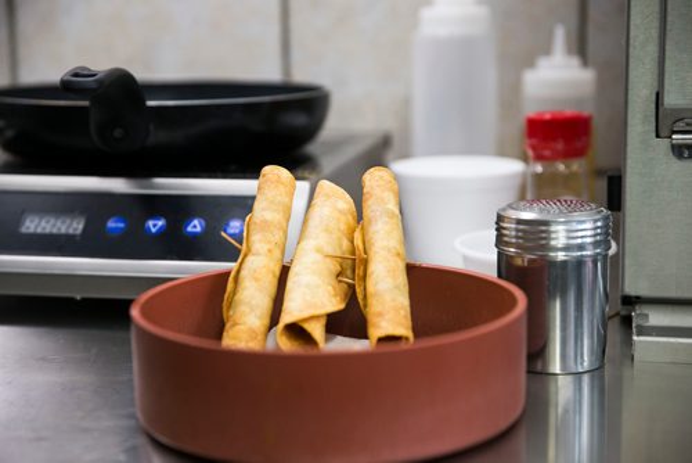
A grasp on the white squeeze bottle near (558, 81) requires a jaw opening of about 6.4 centimetres.
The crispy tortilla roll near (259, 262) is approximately 2.6 centimetres in width.
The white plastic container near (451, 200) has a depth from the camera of 131.0 centimetres.
